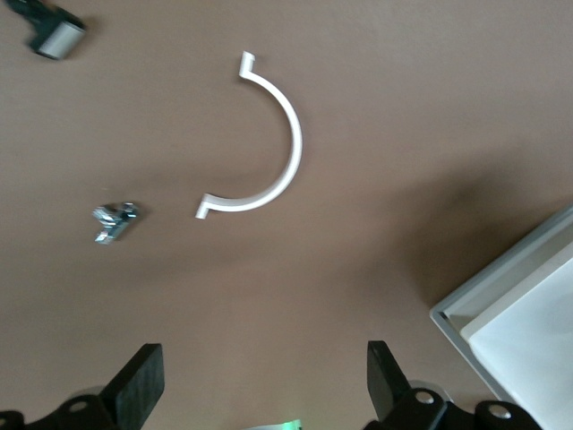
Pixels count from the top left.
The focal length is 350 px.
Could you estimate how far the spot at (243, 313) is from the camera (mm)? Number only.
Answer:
490
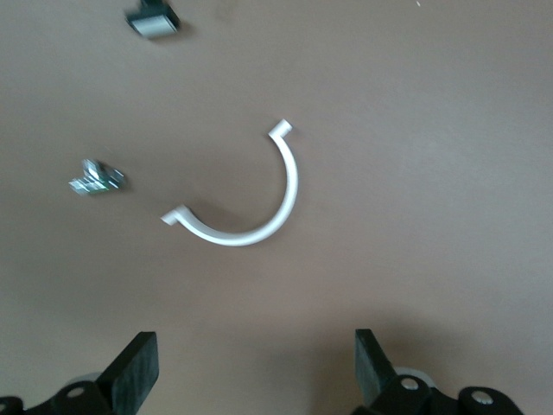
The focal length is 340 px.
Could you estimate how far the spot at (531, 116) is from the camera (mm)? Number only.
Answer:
382
